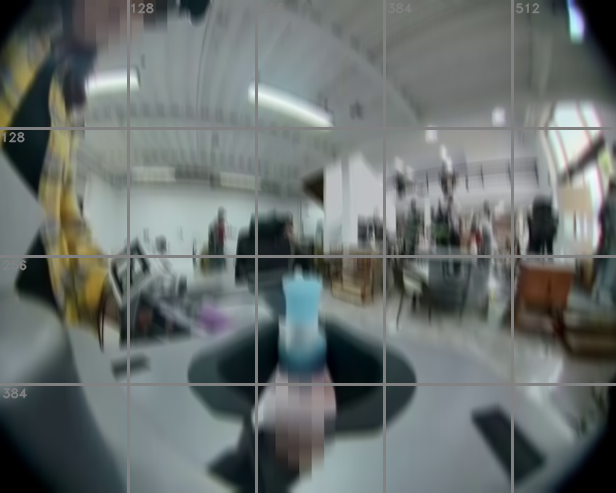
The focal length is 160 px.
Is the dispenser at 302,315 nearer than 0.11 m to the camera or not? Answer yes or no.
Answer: yes
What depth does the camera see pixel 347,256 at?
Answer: 2.44 m
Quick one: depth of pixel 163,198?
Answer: 3.51 m
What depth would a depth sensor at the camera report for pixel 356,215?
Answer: 3.11 m
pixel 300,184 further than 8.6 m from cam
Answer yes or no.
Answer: no
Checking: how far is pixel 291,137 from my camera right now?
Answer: 2.64 m
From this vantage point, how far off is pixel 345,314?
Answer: 1.83 m
